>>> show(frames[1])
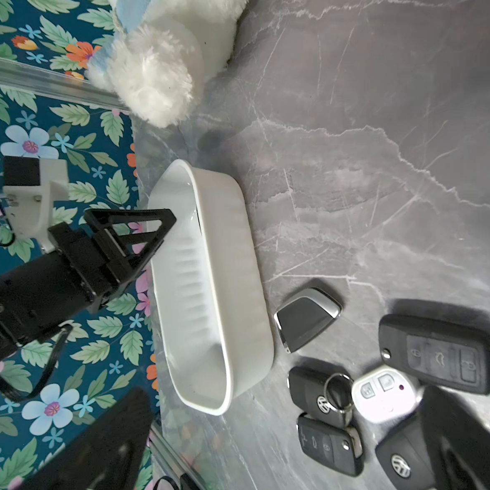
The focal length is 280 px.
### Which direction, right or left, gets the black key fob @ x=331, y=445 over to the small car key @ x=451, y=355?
right

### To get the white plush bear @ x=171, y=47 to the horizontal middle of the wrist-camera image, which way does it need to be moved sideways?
right

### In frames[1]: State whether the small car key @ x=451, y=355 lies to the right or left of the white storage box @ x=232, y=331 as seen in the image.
right

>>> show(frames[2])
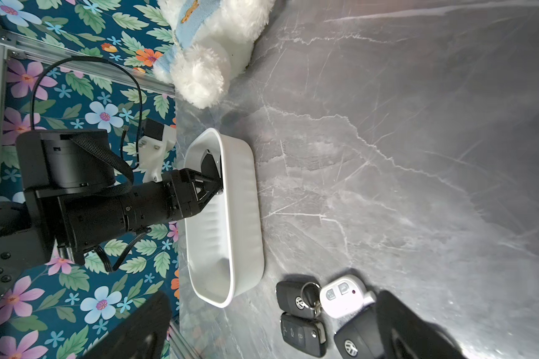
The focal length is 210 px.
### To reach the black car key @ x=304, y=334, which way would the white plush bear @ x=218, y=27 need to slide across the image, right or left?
right

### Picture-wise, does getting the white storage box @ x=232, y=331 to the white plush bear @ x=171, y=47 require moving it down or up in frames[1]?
up

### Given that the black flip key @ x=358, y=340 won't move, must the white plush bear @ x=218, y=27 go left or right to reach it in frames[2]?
right

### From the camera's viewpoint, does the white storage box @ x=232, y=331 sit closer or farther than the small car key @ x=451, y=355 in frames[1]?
farther

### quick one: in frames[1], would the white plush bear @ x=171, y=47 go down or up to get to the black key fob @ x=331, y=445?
down

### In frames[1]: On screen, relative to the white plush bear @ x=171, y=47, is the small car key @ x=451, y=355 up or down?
down

